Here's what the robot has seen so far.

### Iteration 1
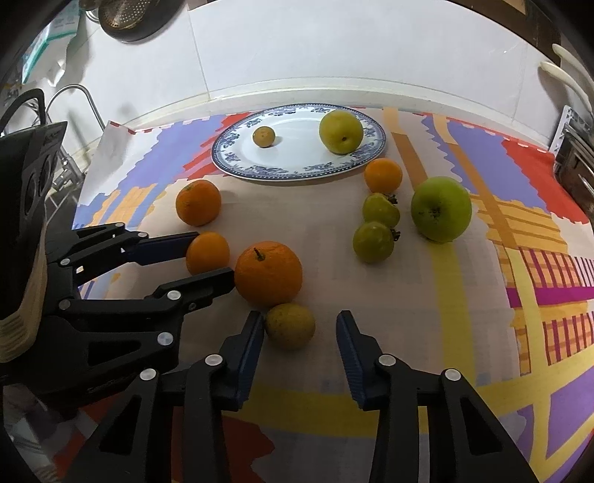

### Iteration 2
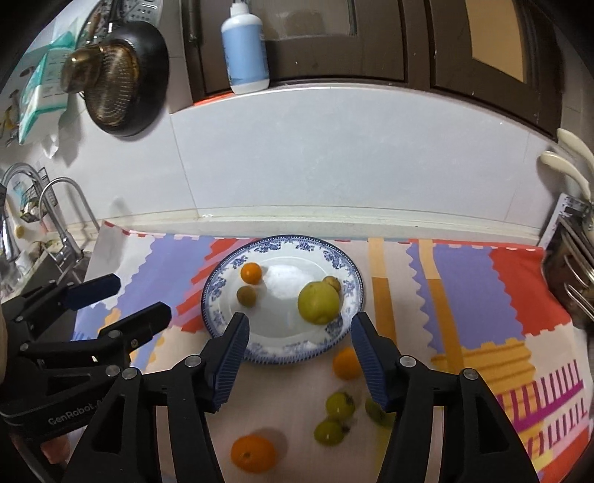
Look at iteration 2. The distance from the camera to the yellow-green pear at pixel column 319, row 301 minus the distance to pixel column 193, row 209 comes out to -0.154 m.
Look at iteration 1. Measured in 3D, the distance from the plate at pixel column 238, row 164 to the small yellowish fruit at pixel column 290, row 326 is 0.189 m.
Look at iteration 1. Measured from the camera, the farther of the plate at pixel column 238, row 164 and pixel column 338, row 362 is the plate at pixel column 238, row 164.
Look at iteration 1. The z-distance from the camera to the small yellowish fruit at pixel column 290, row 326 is 0.113 m.
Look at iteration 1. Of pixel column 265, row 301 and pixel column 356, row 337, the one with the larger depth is pixel column 265, row 301.
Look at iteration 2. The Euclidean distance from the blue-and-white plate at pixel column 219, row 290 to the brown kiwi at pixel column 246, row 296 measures 0.053 m.
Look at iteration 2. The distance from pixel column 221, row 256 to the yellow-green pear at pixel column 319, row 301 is 0.208 m.
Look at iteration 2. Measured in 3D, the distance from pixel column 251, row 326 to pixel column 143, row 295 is 0.214 m.
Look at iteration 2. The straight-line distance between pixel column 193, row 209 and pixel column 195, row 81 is 0.249 m.
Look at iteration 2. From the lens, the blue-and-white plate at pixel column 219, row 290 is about 0.310 m away.
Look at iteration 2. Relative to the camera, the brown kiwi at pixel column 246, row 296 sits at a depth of 0.285 m.
